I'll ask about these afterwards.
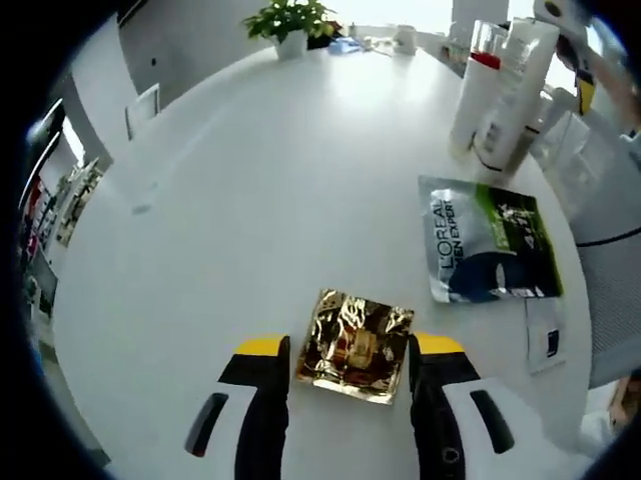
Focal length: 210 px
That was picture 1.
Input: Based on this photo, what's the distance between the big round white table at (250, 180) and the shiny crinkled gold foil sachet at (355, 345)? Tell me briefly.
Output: Just about 0.181 metres.
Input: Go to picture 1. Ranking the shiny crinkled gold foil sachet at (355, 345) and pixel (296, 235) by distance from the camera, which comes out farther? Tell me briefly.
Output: I'd go with pixel (296, 235).
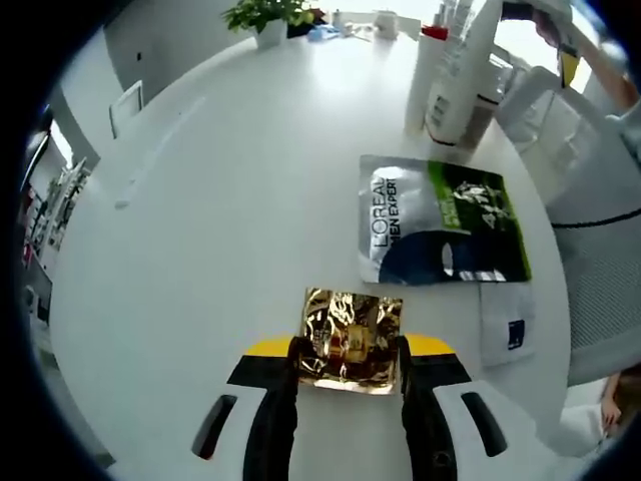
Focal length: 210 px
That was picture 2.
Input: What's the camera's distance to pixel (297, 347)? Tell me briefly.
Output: Depth: 0.104 metres.
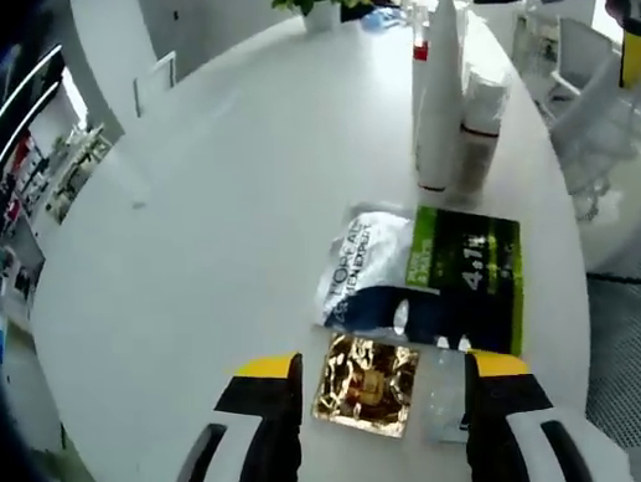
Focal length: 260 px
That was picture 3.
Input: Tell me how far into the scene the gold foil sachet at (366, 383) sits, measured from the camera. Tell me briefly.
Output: The camera is 0.156 metres from the gold foil sachet at (366, 383).
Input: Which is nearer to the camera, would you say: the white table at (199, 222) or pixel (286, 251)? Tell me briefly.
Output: Pixel (286, 251) is nearer.
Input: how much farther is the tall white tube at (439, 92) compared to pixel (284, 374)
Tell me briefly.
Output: Looks like 0.028 metres.
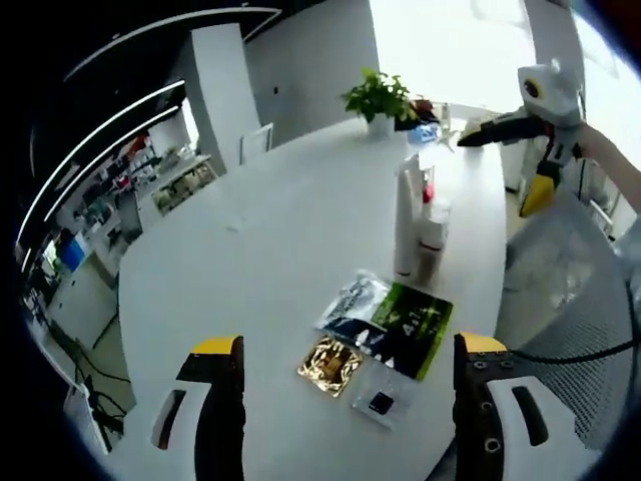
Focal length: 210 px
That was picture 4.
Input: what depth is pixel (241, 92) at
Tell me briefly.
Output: I'd say 1.898 metres.
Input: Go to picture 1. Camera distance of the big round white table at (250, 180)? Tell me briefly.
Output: Roughly 0.197 metres.
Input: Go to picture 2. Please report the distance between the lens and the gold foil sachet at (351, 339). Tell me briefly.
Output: 0.118 metres from the camera.
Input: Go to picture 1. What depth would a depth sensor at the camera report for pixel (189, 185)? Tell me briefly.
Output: It's about 0.207 metres away.
